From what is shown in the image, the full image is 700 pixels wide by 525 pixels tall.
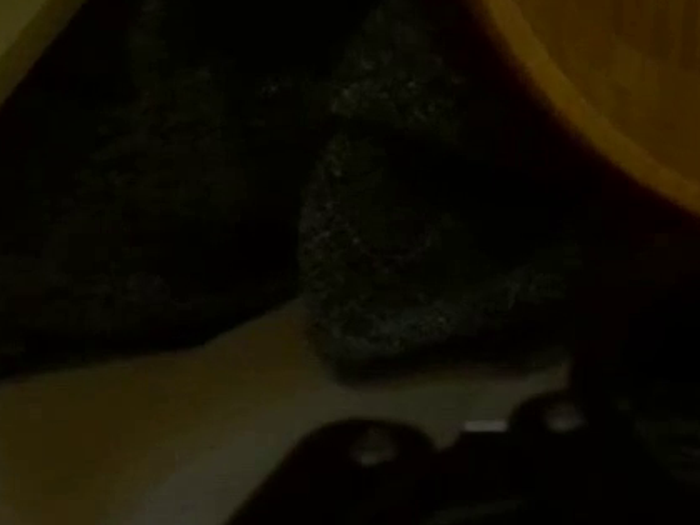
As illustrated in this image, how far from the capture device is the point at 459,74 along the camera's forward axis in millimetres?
362

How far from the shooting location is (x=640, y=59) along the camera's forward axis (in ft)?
1.35

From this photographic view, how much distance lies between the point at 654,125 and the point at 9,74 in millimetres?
196

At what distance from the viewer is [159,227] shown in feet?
1.35

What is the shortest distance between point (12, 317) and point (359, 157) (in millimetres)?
132

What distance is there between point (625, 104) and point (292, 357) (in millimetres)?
136

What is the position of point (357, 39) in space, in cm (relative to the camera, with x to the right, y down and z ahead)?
(0.3, -6.7, 37.2)

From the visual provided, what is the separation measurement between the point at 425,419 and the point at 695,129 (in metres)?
0.13

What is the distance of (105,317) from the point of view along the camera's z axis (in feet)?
1.40

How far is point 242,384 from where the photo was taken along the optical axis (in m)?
0.41

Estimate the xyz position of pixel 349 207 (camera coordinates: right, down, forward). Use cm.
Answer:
(0.1, -1.7, 37.7)

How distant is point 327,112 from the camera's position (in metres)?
0.38

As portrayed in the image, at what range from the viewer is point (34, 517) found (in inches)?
15.75

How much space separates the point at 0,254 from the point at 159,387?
0.07 meters

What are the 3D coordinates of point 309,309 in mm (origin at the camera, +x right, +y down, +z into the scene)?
(-11, 14, 387)

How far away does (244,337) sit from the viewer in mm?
428

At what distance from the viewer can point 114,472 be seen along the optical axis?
1.326 ft
